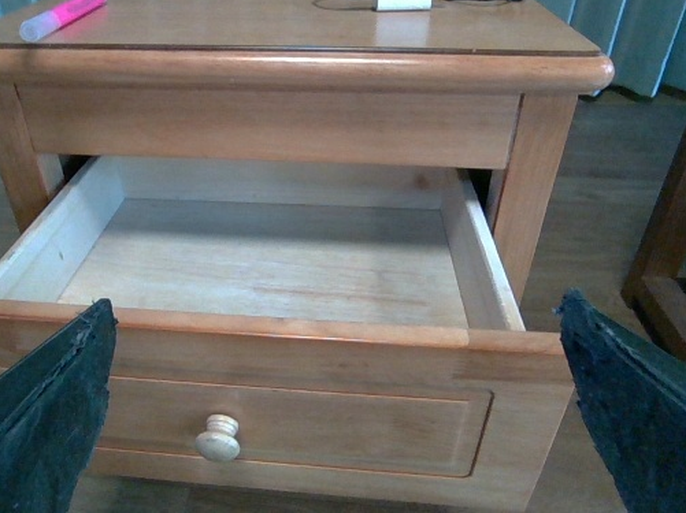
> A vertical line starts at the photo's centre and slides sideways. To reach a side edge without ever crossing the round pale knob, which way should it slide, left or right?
Right
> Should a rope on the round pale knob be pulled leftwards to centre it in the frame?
No
